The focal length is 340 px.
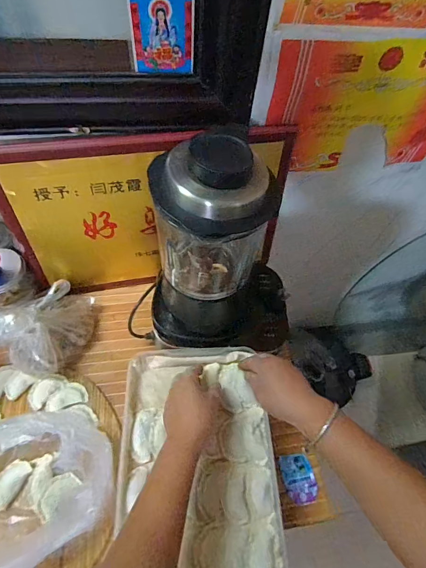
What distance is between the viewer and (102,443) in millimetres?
558

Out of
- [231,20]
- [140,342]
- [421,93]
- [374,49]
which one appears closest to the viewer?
[231,20]

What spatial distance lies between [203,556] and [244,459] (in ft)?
0.39

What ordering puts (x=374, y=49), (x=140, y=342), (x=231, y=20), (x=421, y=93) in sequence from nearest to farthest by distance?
(x=231, y=20) < (x=374, y=49) < (x=421, y=93) < (x=140, y=342)

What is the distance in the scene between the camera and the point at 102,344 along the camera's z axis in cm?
71.1

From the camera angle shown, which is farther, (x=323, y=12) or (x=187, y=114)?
(x=187, y=114)

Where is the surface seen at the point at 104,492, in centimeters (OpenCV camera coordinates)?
(-15.6, 29.0, 54.3)

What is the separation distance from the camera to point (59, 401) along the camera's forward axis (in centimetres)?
62.5

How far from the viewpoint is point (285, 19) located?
1.329 feet

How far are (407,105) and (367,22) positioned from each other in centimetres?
17.6

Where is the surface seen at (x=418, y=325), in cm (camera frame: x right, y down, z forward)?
(84.7, 15.0, 144.9)

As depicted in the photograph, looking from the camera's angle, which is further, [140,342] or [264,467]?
[140,342]

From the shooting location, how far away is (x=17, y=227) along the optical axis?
578mm

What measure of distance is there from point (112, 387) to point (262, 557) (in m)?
0.34

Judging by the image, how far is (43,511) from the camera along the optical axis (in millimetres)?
541

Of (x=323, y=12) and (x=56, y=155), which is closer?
(x=323, y=12)

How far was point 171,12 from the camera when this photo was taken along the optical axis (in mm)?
374

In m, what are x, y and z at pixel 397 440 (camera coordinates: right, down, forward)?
(0.658, 0.535, 1.312)

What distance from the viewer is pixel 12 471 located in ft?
1.86

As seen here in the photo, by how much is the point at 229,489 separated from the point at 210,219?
390 millimetres

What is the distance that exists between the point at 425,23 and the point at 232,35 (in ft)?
0.91

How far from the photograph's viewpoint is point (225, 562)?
1.611 feet

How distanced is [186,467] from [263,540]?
16.7cm
